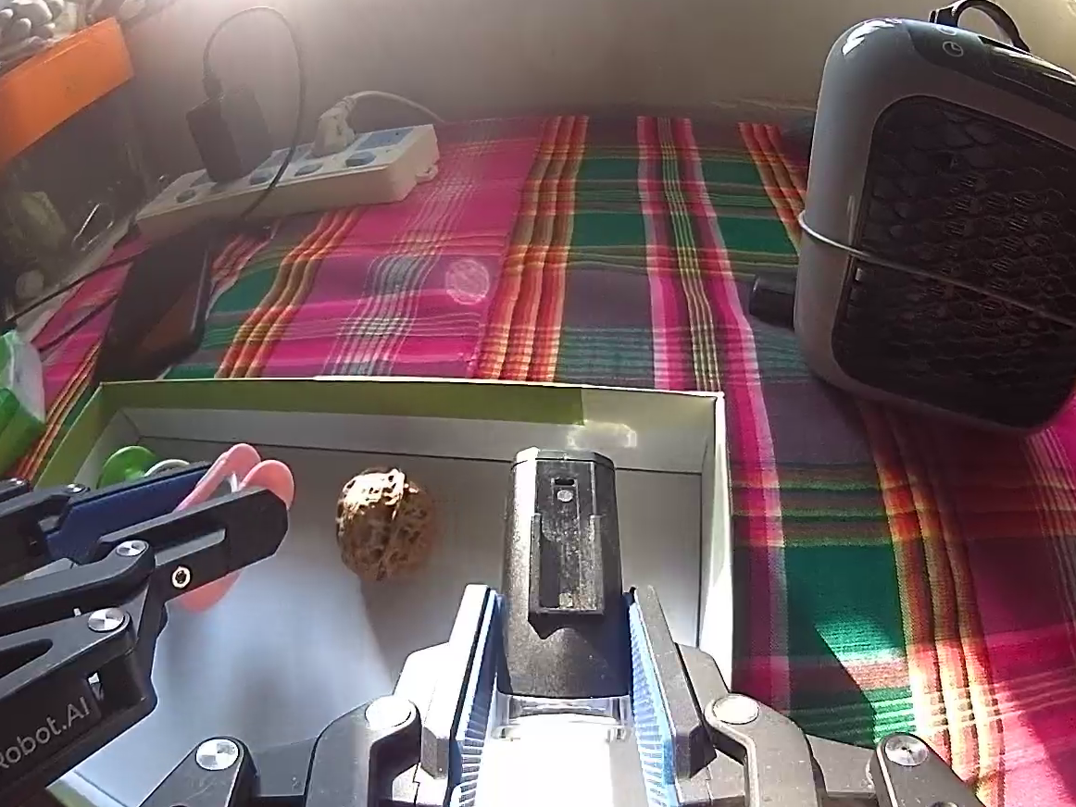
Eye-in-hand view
Input: To pan the camera from the dark grey metal block at (563,543) toward the grey heater, which way should it turn, left or right? Return JSON.
Output: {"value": "right"}
Input: A sideways reach starts at the grey heater and ends at the nut at (384,525). Which image direction is that, right or left? Return JSON.
Output: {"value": "left"}
Input: If a tape measure were stretched from the nut at (384,525) to the dark grey metal block at (563,543), which way would it unroll in the image, right or left? Return JSON.
Output: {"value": "right"}
